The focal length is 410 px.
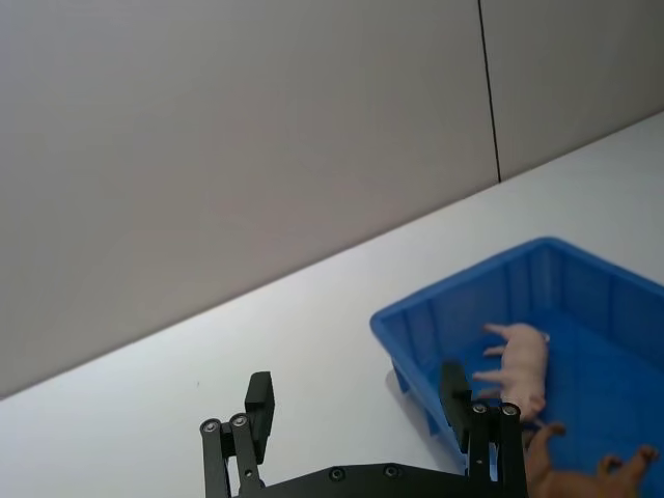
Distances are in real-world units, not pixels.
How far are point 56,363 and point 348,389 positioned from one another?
368mm

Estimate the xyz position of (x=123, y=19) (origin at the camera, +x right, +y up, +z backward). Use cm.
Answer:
(-21.0, 22.4, -40.5)

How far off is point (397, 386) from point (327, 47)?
384 mm

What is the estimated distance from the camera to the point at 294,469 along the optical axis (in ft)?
0.97

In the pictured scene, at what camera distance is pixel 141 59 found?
0.42 m

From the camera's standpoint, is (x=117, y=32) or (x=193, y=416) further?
(x=117, y=32)

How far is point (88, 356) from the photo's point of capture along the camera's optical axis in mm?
493

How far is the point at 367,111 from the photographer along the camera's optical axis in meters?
0.53

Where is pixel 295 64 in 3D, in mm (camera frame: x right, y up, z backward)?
(-45, 208, -477)

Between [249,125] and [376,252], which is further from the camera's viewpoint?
[376,252]

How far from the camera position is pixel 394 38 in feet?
1.66

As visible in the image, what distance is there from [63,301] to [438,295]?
417mm

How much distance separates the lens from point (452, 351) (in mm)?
334

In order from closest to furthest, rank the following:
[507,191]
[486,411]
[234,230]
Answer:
[486,411], [234,230], [507,191]

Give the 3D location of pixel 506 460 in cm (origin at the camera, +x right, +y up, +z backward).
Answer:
(5.5, -7.0, -13.0)

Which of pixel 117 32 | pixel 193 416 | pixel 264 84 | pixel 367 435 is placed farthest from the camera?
pixel 264 84

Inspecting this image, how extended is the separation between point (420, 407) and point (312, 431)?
87mm

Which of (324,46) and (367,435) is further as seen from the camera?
(324,46)

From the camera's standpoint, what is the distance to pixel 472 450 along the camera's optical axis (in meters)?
0.14

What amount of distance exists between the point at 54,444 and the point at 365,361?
299mm

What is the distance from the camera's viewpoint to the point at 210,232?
501 millimetres

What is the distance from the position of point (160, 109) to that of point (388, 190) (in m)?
0.30

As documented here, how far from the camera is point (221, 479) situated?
0.408 feet
